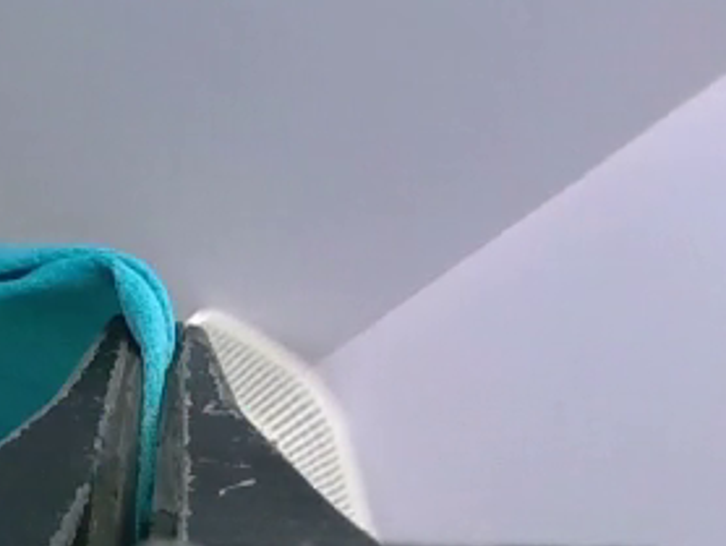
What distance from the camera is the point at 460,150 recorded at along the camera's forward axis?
94.9cm

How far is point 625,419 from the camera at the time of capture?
94.6cm

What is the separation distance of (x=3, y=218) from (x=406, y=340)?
460 mm

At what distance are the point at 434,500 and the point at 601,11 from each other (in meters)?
0.481

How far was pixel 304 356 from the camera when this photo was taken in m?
1.137

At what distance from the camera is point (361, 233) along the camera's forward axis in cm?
100.0

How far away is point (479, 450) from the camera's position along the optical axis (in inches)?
40.03

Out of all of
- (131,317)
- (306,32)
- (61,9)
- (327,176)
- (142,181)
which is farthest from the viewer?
(327,176)

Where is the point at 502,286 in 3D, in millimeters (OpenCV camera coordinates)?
(136, 12, 1057)

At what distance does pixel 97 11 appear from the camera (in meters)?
0.691

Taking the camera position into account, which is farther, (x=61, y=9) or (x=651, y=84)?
(x=651, y=84)

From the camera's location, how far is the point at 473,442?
1.023 m

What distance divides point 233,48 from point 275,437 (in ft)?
1.600

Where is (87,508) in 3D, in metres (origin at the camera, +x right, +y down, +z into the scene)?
(-0.022, 0.019, 0.080)

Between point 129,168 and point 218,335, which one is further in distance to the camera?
point 218,335

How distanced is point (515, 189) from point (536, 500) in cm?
29.2

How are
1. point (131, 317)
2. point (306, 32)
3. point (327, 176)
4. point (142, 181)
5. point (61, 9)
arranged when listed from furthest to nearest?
point (327, 176)
point (142, 181)
point (306, 32)
point (61, 9)
point (131, 317)

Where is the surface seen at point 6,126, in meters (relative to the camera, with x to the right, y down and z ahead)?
(-0.269, -0.110, 0.741)

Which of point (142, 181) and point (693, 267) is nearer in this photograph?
point (142, 181)

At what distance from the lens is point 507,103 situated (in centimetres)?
92.2

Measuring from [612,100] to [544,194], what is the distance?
12.3cm

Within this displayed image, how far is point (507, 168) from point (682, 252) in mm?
170

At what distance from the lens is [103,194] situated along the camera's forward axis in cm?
83.4
